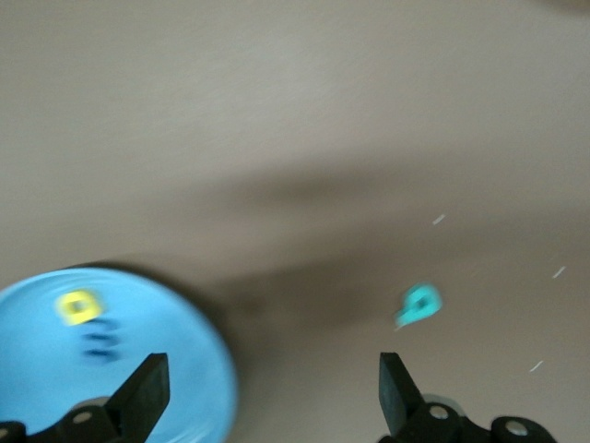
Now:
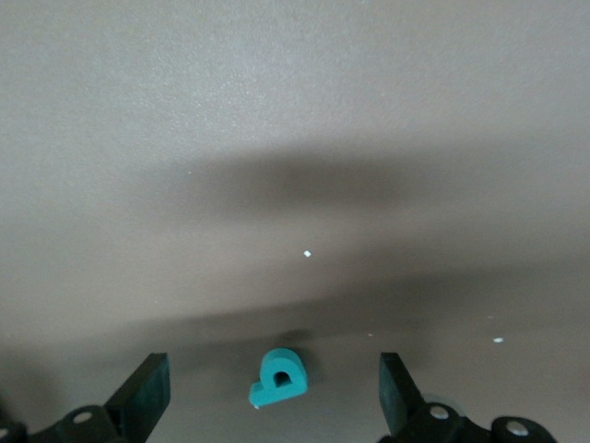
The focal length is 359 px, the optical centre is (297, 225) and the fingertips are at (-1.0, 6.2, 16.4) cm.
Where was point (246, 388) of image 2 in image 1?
[389, 315]
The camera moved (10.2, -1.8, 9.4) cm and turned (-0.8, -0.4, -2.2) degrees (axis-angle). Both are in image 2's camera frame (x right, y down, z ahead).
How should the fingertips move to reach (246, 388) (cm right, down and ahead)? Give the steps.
Same point in image 1: (389, 315)
Lens distortion: small
Corrected for the turn = (389, 315) rotated by (0.8, 0.4, 2.2) degrees = (388, 313)
Disparity in x = 388 - 246 = 142 px
Pixels from centre = 388 - 297 = 91 px
Depth = (focal length * move right - pixels from centre * move ahead) / disparity = (359 * 10.2 - 91 * 9.4) / 142 = (3661.8 - 855.4) / 142 = 2806.4 / 142 = 19.8 cm
Right of the camera = (x - centre x) * depth / focal length = (246 - 297) * 19.8 / 359 = -2.8 cm
Down from the camera = (y - centre y) * depth / focal length = (388 - 225) * 19.8 / 359 = 9.0 cm
From the fingertips = (right, down, depth) - fingertips = (-2.8, 9.0, 19.8) - (-1.0, 6.2, 16.4) = (-1.8, 2.8, 3.4) cm
Between the fingers? no
